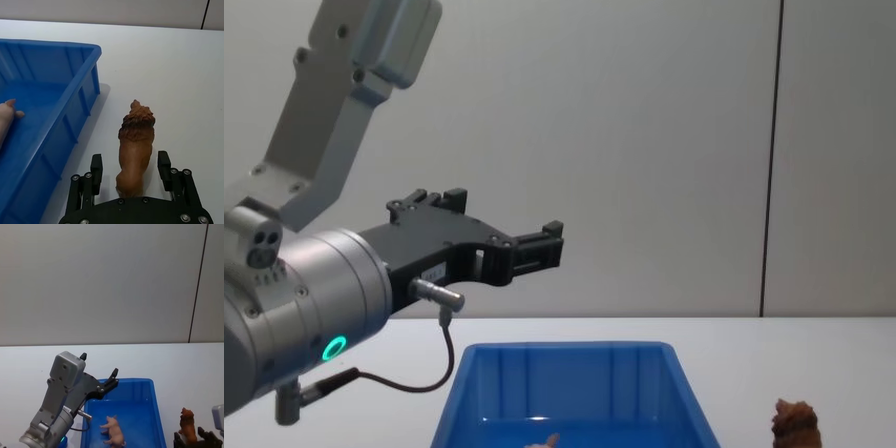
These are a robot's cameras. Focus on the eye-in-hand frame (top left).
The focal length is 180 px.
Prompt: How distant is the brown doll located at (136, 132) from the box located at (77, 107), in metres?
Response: 0.088m.

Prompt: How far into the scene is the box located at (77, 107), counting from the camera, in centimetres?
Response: 21.8cm.

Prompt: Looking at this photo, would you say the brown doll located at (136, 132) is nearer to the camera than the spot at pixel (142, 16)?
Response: Yes.

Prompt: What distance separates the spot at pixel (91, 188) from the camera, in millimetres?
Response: 135mm.

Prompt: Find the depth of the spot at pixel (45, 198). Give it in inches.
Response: 6.9in.

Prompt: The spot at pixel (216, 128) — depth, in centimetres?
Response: 22.9cm.

